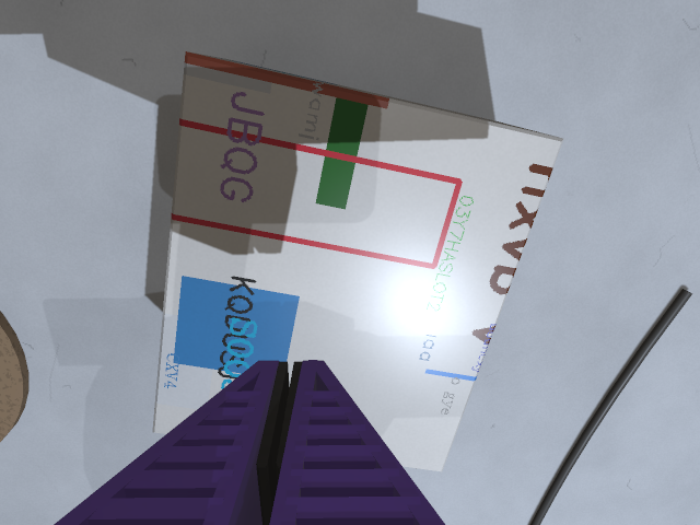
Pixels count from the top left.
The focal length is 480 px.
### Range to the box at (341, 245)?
The box at (341, 245) sits about 120 mm away.

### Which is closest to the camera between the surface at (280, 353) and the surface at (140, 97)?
The surface at (280, 353), I think.

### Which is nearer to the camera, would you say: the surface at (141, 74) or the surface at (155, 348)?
The surface at (141, 74) is nearer.

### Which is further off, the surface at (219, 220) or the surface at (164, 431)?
The farther one is the surface at (164, 431).

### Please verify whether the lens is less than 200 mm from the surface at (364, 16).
Yep

